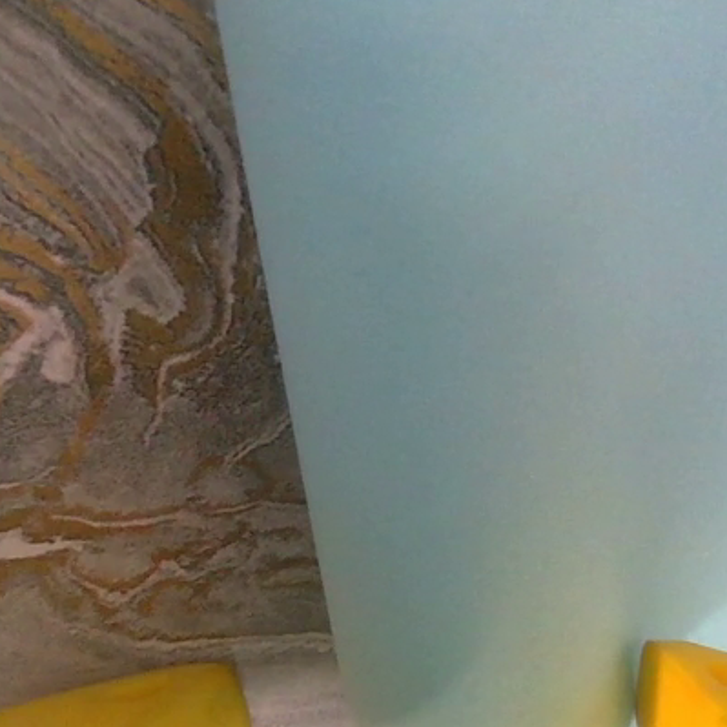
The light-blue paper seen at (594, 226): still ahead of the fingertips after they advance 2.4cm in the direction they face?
no
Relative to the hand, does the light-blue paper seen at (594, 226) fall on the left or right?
right
